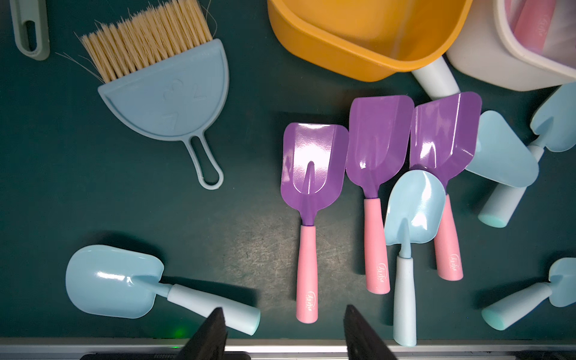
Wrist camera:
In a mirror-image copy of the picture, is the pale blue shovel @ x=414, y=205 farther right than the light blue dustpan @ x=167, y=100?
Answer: No.
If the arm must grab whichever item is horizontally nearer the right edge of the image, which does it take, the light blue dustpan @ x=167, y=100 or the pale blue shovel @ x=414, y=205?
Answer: The pale blue shovel.
